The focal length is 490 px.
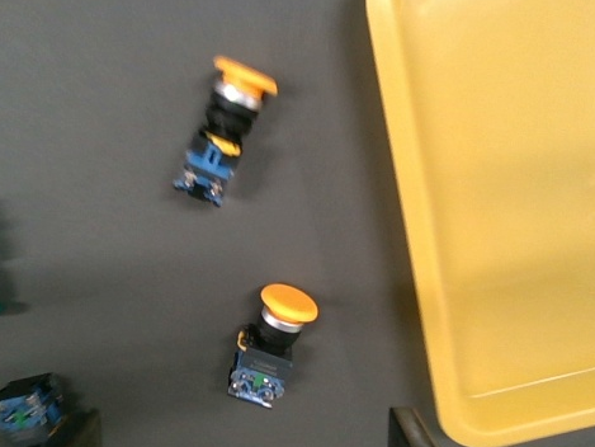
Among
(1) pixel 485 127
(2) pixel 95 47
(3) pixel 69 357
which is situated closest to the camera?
(2) pixel 95 47

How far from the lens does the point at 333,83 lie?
0.308 metres

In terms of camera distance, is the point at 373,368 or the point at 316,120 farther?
the point at 373,368

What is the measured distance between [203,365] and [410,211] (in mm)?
182

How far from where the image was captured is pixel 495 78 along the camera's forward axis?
12.25 inches

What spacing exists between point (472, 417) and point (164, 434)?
0.750ft

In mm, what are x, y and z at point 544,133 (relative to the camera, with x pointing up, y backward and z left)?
(56, -322, -156)

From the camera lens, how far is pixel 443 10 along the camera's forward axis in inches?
11.77

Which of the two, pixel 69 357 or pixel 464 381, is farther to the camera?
pixel 464 381

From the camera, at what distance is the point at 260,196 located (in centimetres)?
32.2

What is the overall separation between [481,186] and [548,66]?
0.080 meters

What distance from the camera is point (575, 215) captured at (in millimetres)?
337

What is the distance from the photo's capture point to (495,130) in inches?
12.55

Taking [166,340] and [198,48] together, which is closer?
[198,48]

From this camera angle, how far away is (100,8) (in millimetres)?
288

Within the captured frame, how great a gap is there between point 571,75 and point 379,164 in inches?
4.98

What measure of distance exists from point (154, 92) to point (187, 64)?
0.026 metres

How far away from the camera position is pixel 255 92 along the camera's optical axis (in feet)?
0.919

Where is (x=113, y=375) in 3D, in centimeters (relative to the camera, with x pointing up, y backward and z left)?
(-11.1, -34.5, 13.5)

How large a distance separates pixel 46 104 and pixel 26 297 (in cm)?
13.2

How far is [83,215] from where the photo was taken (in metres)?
0.316

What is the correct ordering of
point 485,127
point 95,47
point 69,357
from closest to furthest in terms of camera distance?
point 95,47
point 485,127
point 69,357

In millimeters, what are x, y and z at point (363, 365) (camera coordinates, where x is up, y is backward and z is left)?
(-104, -358, -48)
